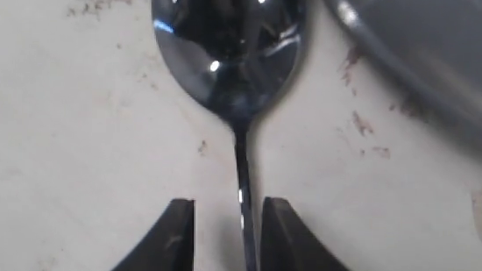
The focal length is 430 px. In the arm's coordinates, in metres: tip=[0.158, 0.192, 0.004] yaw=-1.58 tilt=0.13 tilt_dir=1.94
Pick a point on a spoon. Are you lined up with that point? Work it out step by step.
Spoon: pixel (229, 10)
Going straight down, the gripper lands at: (234, 199)
Error right in the picture ~ -0.002 m
Error up in the picture ~ 0.058 m
Picture right, in the arm's axes = (cos(yaw), sin(yaw)) = (cos(-1.58), sin(-1.58)) = (-0.009, -1.000)
Picture up, in the arm's axes = (-sin(yaw), cos(yaw)) = (1.000, -0.009)
Move = error right * picture right + error up * picture up = -0.002 * (-0.009, -1.000) + 0.058 * (1.000, -0.009) = (0.058, 0.001) m
Target = tip + move = (0.158, 0.192) + (0.058, 0.001) = (0.216, 0.193) m
Distance to move = sqrt(0.058**2 + 0.001**2) = 0.058 m
Lined up (within 0.02 m)? 0.058 >= 0.02, so no
